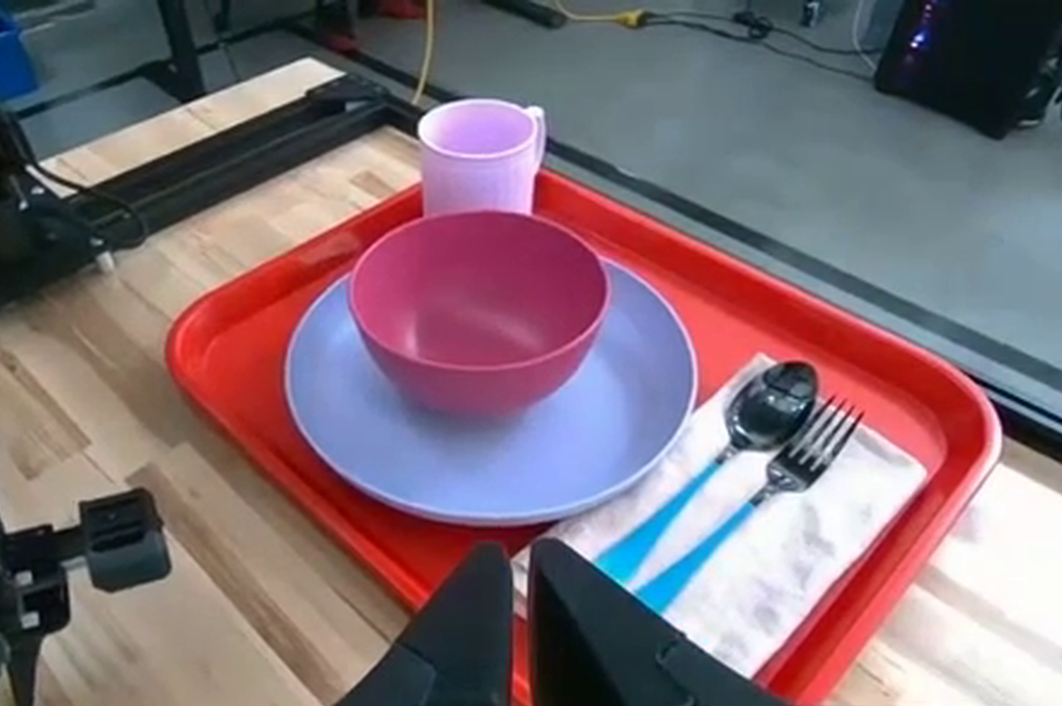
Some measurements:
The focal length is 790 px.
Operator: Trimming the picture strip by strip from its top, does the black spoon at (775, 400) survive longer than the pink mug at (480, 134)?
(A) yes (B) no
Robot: A
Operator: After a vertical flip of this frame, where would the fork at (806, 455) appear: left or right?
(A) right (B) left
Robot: A
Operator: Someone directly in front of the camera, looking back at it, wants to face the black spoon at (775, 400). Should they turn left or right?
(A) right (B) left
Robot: B
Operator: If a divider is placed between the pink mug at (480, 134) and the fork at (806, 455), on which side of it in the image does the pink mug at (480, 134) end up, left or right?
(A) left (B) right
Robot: A
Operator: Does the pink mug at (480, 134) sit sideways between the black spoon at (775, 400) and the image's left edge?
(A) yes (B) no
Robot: A
